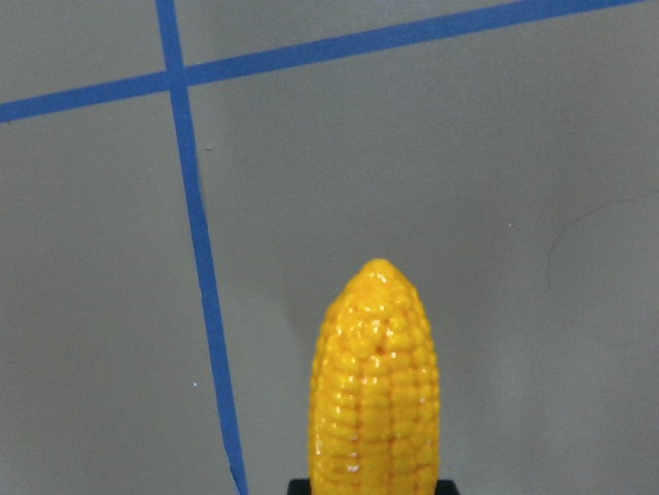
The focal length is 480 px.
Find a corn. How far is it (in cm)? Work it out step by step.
Pixel: (374, 407)
Edges: (312, 376), (438, 376)
Apparent size = 438 - 312 = 126 px
Physical size ≈ 3.8 cm
Distance from the camera = focal length * physical size / apparent size = 480 * 3.8 / 126 = 14.5 cm
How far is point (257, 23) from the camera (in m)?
0.24
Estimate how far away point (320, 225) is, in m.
0.25
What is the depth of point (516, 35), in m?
0.22
